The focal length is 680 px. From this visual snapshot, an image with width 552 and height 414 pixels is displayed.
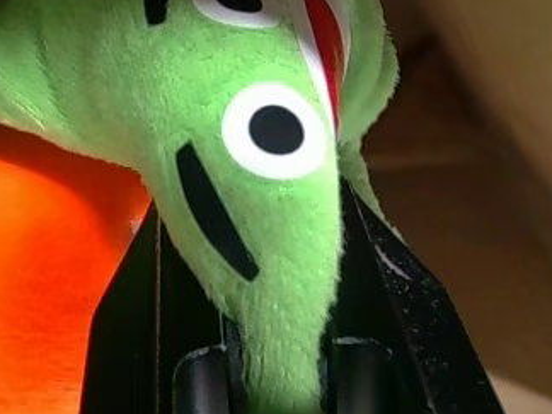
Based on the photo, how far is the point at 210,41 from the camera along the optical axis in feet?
0.238

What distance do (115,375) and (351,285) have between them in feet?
0.084

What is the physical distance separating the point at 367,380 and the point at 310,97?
0.094 feet

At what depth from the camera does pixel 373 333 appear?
0.069 m

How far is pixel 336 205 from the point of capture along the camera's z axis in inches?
2.89

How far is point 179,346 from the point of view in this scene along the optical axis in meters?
0.066

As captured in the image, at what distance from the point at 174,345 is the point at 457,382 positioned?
0.027 meters

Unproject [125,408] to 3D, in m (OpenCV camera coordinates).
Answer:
(-0.014, 0.019, 0.064)

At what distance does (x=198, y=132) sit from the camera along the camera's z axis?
0.228 feet

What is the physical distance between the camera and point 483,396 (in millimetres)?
68

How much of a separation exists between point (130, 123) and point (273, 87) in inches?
0.72

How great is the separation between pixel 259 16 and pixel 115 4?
0.064 feet

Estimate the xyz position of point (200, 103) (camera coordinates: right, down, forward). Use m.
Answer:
(-0.008, -0.011, 0.070)

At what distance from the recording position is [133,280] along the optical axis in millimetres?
74

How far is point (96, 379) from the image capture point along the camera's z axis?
0.218 ft

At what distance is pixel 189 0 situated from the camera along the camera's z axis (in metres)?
0.076

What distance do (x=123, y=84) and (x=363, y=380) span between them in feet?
0.135

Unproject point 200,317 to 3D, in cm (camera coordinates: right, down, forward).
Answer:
(-0.8, 1.1, 6.7)
